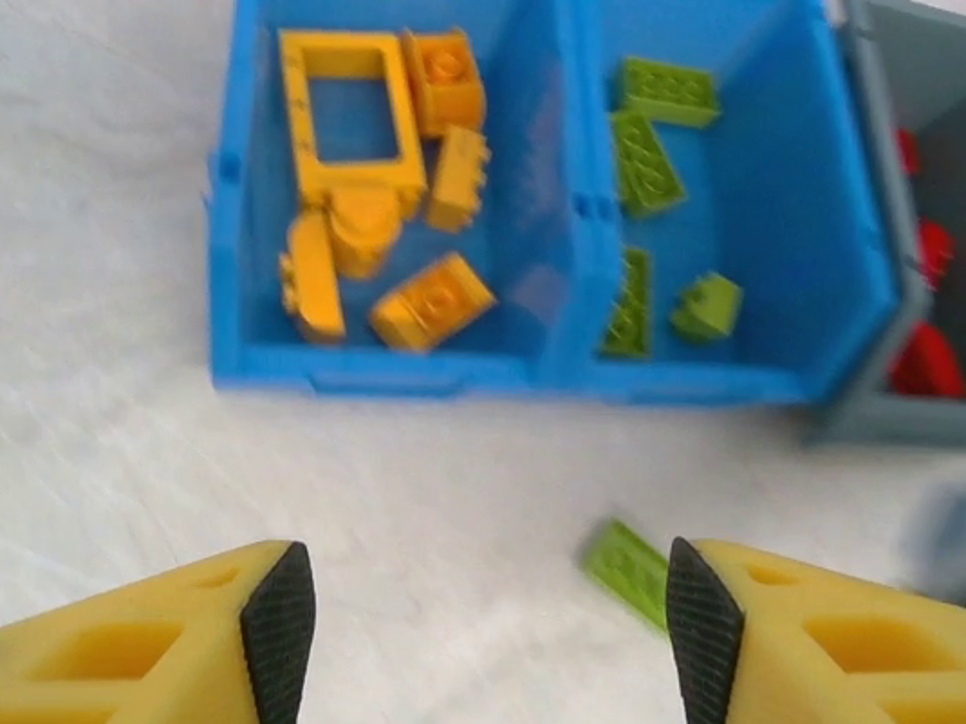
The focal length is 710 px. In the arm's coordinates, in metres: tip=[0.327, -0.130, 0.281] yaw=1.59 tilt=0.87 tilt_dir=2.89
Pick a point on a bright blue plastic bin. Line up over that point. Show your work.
Bright blue plastic bin: pixel (405, 372)
Going straight down, the gripper lands at: (319, 584)
Offset right in the picture ≈ 0.026 m
Offset up in the picture ≈ 0.087 m
Picture right, in the arm's axes = (cos(yaw), sin(yaw)) = (cos(1.59), sin(1.59)) = (-0.019, 1.000)
Picture up, in the arm's axes = (-sin(yaw), cos(yaw)) = (-1.000, -0.019)
Move = offset right × picture right + offset up × picture up = 0.026 × (-0.019, 1.000) + 0.087 × (-1.000, -0.019) = (-0.087, 0.024) m
Goal = tip + move = (0.327, -0.130) + (-0.087, 0.024) = (0.240, -0.106) m
Distance to move = √((-0.087)² + 0.024²) = 0.090 m
Lined up before moving (within 0.02 m)? 0.090 ≥ 0.02, so no
